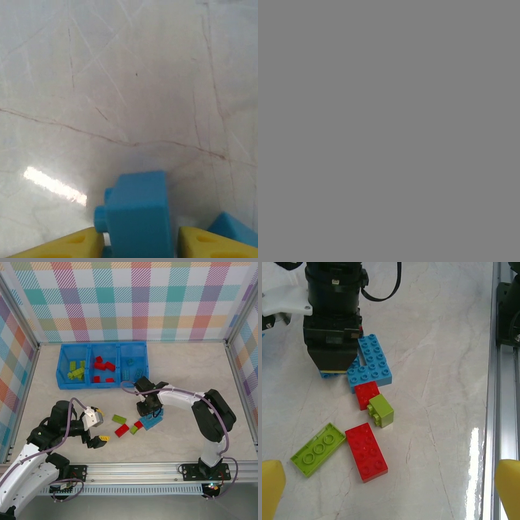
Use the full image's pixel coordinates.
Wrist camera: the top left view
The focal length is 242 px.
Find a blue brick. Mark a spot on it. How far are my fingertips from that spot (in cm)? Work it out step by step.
Where the fingertips would meet: at (140, 239), depth ≈ 9.3 cm
Blue brick: at (136, 209), depth ≈ 7.1 cm
Forward = object depth - fingertip depth = 7.1 - 9.3 = -2.2 cm
Right of the fingertips ≈ -0.1 cm
Down from the fingertips ≈ -1.7 cm
Straight-line distance = √(forward² + right² + down²) = √((-2.2)² + (-0.1)² + (-1.7)²) = 2.8 cm
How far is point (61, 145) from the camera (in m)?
0.103
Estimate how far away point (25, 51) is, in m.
0.096
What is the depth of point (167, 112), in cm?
9.7
